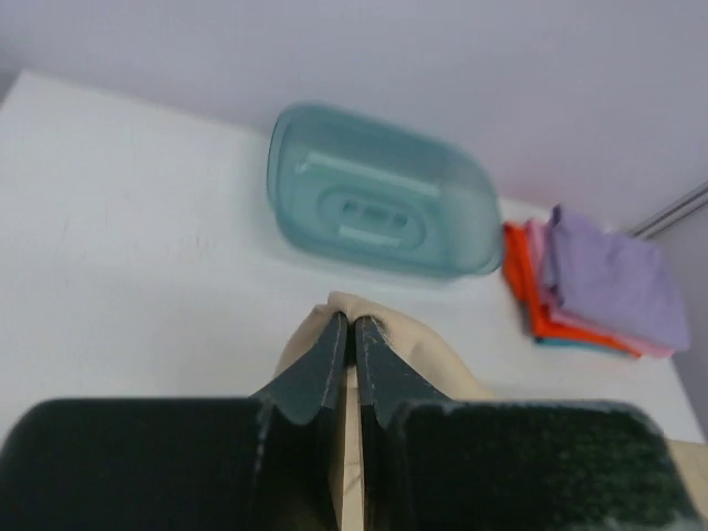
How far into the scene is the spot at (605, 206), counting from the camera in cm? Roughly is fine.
86
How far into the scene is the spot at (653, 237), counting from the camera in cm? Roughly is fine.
91
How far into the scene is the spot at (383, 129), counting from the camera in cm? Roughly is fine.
67
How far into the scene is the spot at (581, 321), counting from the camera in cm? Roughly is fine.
64
